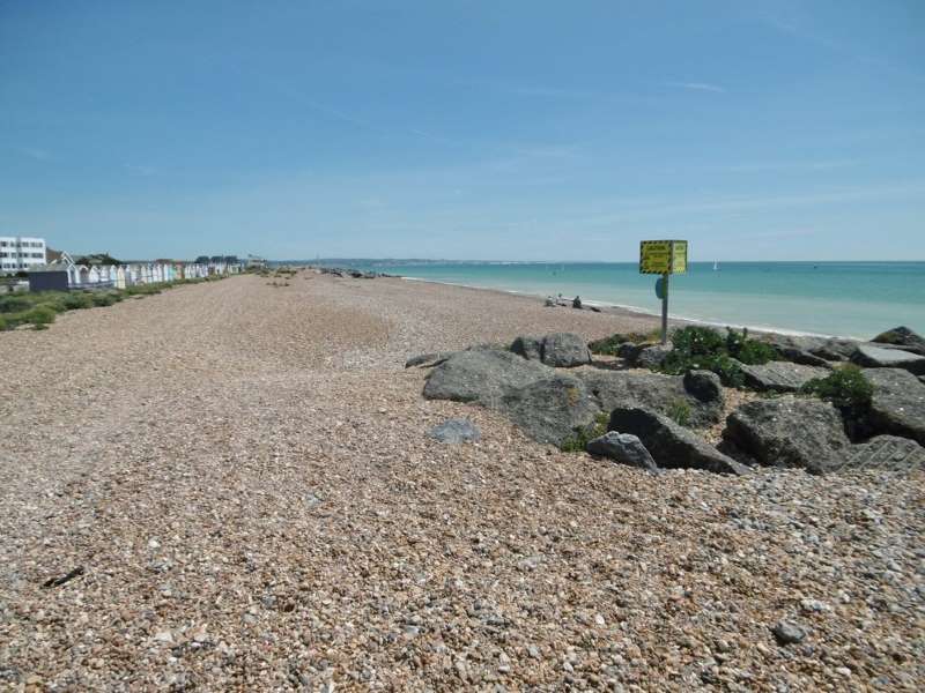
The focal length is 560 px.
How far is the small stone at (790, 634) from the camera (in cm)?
316.2
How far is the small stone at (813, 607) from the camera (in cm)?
340.6
